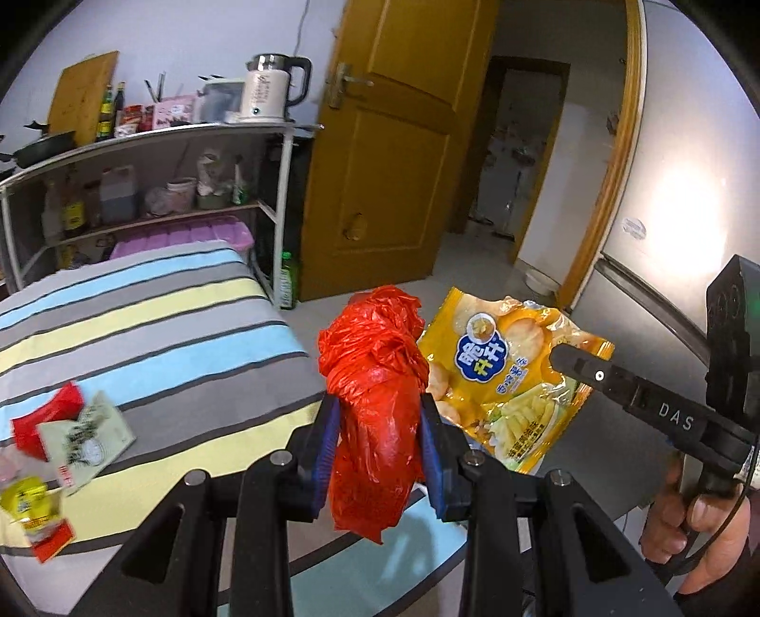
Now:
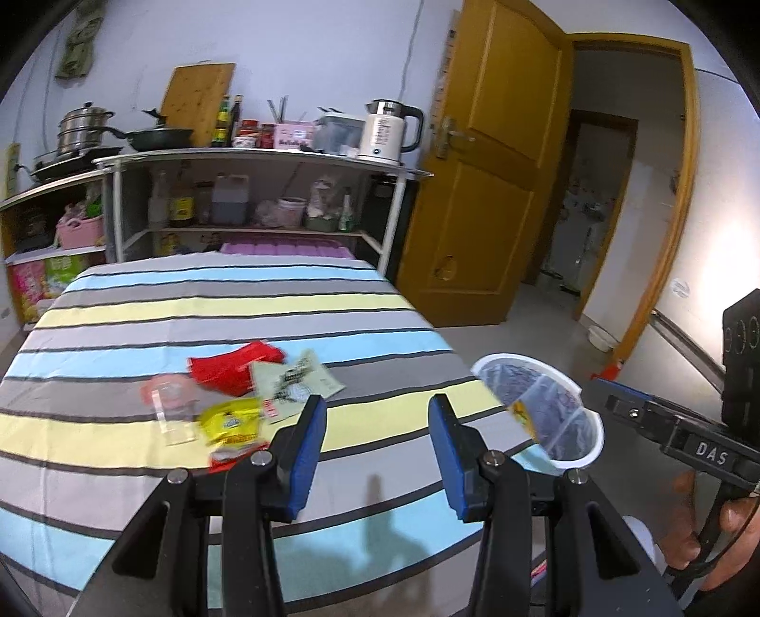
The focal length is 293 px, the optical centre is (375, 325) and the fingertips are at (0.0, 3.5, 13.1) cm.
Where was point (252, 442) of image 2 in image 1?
[43, 525]
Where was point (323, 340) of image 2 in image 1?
[133, 367]
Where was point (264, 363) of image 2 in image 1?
[50, 423]
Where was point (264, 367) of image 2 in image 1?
[50, 427]
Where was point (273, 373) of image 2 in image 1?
[60, 434]
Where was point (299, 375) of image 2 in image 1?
[87, 430]
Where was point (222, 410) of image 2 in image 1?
[18, 490]
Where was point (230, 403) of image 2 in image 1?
[19, 482]
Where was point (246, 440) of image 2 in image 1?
[39, 524]
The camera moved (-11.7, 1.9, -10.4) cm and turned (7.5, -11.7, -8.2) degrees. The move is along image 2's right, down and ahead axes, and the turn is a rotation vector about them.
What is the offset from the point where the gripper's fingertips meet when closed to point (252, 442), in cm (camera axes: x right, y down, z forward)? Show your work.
In image 1: (43, 525)
Lens distortion: too large to triangulate
Depth ≈ 17.4 cm
Right of the camera ≈ -8.3 cm
Down from the camera ≈ 7.8 cm
From the fingertips = (right, down, depth) - fingertips = (-8.3, 7.8, 17.4) - (0.0, 3.5, 13.1) = (-8.3, 4.3, 4.3) cm
Is that point where the fingertips would close? no
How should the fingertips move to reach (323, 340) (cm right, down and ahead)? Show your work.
In image 1: (133, 367)
Lens distortion: too large to triangulate
Depth ≈ 32.5 cm
Right of the camera = (x - centre x) × depth / focal length = (323 - 375) × 32.5 / 293 = -5.8 cm
Down from the camera = (y - centre y) × depth / focal length = (340 - 325) × 32.5 / 293 = 1.7 cm
From the fingertips = (right, down, depth) - fingertips = (-5.8, 1.7, 32.5) - (0.0, 3.5, 13.1) = (-5.8, -1.8, 19.4) cm
Is that point where the fingertips would close? no
